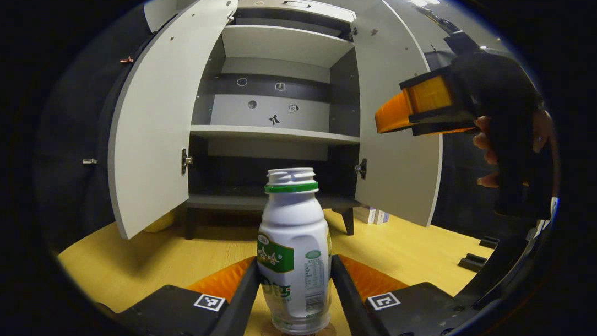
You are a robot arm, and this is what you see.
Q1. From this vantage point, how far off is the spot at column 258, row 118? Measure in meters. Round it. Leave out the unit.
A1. 0.67

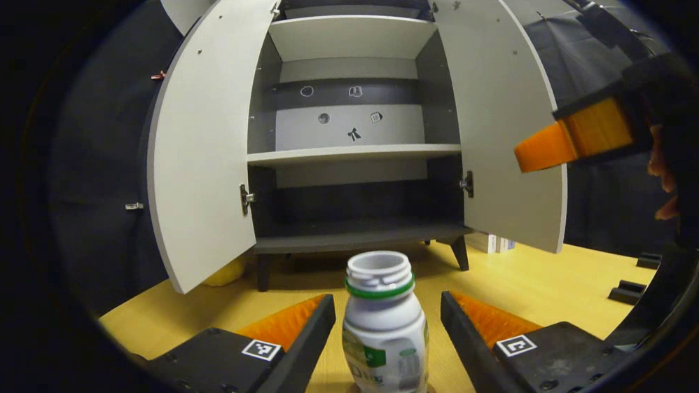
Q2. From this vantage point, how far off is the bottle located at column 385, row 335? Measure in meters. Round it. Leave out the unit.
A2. 0.10

